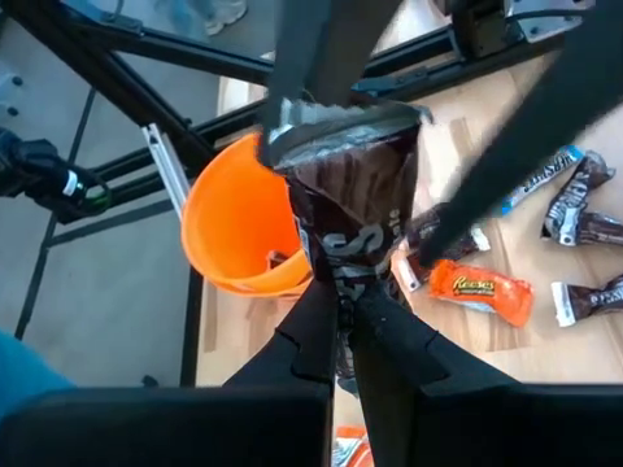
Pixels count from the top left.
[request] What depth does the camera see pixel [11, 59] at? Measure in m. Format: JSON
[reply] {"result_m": 3.69}
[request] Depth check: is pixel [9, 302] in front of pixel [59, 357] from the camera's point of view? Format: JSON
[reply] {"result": false}
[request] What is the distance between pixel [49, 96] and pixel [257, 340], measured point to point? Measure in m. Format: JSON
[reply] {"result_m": 3.30}
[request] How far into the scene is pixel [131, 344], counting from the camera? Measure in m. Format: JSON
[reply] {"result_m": 1.63}
